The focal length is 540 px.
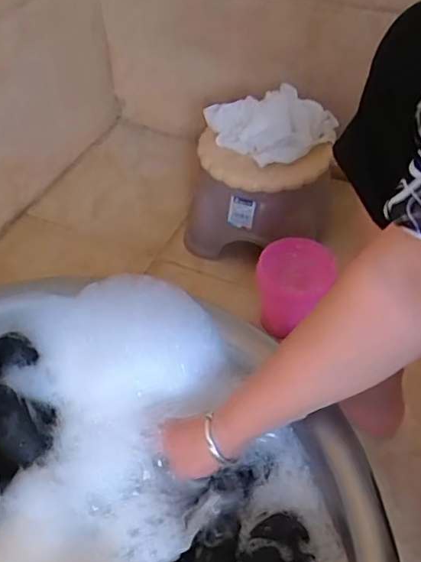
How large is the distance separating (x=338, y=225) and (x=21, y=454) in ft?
1.942

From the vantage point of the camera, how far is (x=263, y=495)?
46.4cm

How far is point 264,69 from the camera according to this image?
2.997 feet

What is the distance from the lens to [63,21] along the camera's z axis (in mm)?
938

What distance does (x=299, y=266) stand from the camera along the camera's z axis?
2.377 feet

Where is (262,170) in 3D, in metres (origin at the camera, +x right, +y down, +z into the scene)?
(0.071, -0.147, 0.760)

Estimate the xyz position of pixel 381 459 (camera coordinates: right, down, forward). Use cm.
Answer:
(19.9, 20.8, 60.6)

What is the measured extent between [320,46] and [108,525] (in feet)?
2.381

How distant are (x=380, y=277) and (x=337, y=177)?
46.9 cm

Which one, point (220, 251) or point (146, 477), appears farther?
point (220, 251)

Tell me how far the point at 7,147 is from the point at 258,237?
431 mm

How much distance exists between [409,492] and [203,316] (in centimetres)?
30.1

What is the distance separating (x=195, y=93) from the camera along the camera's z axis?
1.088 metres

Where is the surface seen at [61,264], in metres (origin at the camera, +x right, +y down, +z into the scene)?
(-0.226, -0.023, 0.821)

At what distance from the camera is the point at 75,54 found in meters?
0.990

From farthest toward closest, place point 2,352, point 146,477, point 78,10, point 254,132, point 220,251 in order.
point 78,10 → point 220,251 → point 254,132 → point 2,352 → point 146,477

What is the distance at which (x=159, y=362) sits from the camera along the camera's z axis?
517 mm

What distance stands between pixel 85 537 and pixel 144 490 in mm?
60

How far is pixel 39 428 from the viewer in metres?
0.475

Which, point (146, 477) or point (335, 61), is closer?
point (146, 477)

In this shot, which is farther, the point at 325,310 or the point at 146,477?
the point at 146,477

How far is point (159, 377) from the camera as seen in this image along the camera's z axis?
51.5 cm

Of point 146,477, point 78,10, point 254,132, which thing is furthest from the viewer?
point 78,10
